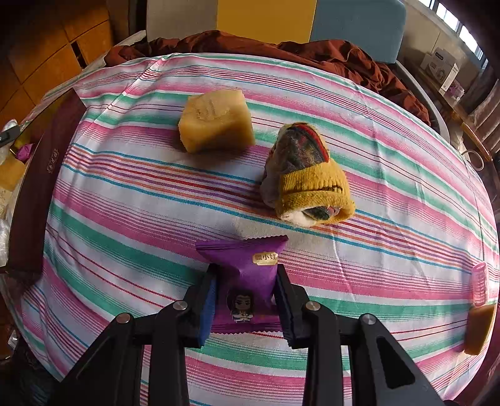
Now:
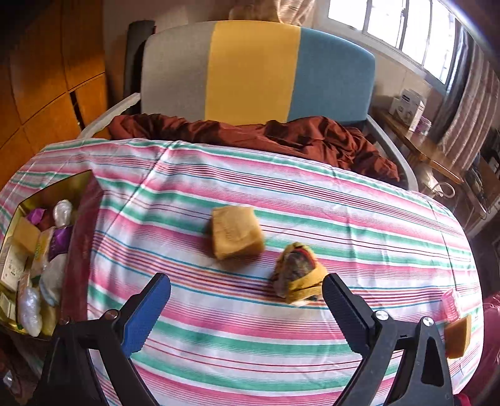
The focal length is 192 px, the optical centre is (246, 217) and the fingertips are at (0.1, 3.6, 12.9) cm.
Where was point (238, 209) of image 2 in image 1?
[221, 91]
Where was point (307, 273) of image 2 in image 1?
[313, 164]
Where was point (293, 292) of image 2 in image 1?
[288, 195]
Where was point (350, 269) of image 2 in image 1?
[377, 193]
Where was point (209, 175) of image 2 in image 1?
[199, 73]
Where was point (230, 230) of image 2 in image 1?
[203, 109]
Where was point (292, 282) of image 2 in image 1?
[286, 175]
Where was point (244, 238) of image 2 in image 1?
[221, 117]
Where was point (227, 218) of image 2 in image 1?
[203, 99]
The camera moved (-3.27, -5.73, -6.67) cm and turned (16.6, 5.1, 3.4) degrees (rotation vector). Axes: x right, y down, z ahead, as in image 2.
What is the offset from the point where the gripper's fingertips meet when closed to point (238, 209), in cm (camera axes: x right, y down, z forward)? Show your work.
Match in image 1: (221, 91)
Lens distortion: too large to triangulate
Depth: about 23.9 cm
Right of the camera = (x - centre x) * depth / focal length = (238 - 246) * 23.9 / 192 = -1.0 cm
Down from the camera = (y - centre y) * depth / focal length = (209 - 217) * 23.9 / 192 = -1.0 cm
Offset = (right, down, depth) - fingertips = (-1.0, -1.0, 23.9) - (0.1, 3.6, 12.9) = (-1.1, -4.6, 11.0) cm
Between the fingers? no
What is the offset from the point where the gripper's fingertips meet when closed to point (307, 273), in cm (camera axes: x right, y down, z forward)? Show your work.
Match in image 1: (313, 164)
Lens distortion: too large to triangulate
Depth: about 18.0 cm
Right of the camera: about 6.2 cm
Down from the camera: about 5.6 cm
Offset = (right, down, depth) - fingertips = (6.2, 5.6, 18.0) - (0.1, 3.6, 12.9) = (6.1, 2.0, 5.1) cm
Between the fingers? no
